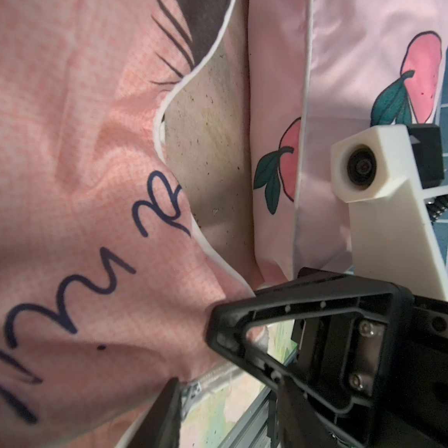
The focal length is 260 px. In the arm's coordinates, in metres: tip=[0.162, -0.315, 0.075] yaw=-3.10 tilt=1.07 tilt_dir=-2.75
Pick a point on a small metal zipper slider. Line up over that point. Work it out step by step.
Small metal zipper slider: pixel (190, 392)
Going straight down, the gripper lands at: (217, 361)
Offset right in the picture ≈ -0.006 m
Offset up in the picture ≈ -0.012 m
Picture right, in the arm's axes = (cos(yaw), sin(yaw)) = (cos(-3.10), sin(-3.10)) = (-0.999, -0.042)
Picture up, in the arm's axes = (-sin(yaw), cos(yaw)) = (0.042, -0.999)
Move = offset right × picture right + offset up × picture up = -0.006 × (-0.999, -0.042) + (-0.012) × (0.042, -0.999) = (0.005, 0.012) m
Target = tip + move = (0.162, -0.315) + (0.005, 0.012) = (0.167, -0.303) m
Distance to move = √(0.005² + 0.012²) = 0.013 m
Lined up before the move (within 0.02 m)? 0.013 < 0.02, so yes
